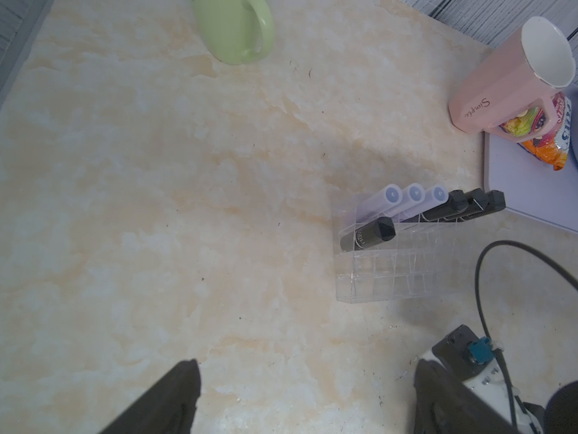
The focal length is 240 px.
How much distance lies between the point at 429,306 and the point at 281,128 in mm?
273

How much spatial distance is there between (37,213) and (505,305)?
540 mm

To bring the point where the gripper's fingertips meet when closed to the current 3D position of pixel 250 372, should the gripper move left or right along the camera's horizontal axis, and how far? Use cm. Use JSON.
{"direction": "left", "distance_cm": 4.3}

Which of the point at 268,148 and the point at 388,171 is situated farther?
the point at 388,171

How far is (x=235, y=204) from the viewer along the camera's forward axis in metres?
0.268

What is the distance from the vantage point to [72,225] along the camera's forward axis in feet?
0.764

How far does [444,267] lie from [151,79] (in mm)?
404

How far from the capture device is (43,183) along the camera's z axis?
0.236 m

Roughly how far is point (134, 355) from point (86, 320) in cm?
5.1

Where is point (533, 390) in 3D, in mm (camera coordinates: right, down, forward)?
(324, 215, 294)

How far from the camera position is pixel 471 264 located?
0.314 metres

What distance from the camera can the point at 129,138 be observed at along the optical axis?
260 millimetres

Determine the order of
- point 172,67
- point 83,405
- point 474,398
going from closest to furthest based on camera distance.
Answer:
point 474,398
point 83,405
point 172,67

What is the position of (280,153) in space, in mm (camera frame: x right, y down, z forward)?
(-9, -68, 291)

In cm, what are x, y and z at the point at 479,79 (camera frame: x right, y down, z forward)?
(24.1, -16.2, 30.4)

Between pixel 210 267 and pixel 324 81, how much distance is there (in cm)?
25.9

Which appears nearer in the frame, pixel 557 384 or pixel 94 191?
pixel 94 191

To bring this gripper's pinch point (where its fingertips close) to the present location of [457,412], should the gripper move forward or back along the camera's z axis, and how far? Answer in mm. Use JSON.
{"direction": "back", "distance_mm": 29}

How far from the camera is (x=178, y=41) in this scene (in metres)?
0.294

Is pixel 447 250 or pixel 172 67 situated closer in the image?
pixel 172 67

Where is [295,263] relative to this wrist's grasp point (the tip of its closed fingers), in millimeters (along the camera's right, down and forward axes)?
(4, -6, 175)

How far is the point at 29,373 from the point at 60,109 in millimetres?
222

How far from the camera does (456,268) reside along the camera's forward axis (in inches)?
12.13

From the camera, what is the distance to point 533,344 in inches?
12.18

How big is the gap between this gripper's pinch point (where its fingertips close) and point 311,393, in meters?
0.190

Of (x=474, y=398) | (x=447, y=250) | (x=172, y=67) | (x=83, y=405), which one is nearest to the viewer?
(x=474, y=398)

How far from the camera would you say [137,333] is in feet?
0.736
